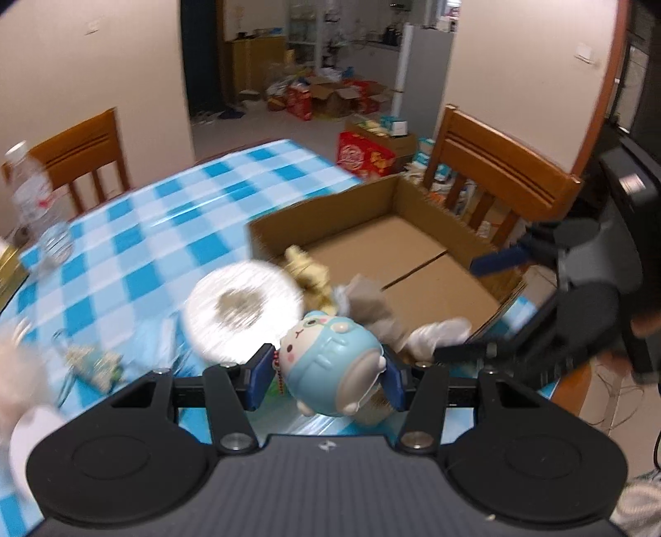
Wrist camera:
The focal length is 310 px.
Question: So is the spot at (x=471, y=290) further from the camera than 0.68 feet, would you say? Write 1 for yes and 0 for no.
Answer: 1

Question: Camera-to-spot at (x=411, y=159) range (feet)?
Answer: 5.9 feet

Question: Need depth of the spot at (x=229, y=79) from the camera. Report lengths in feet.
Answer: 10.1 feet

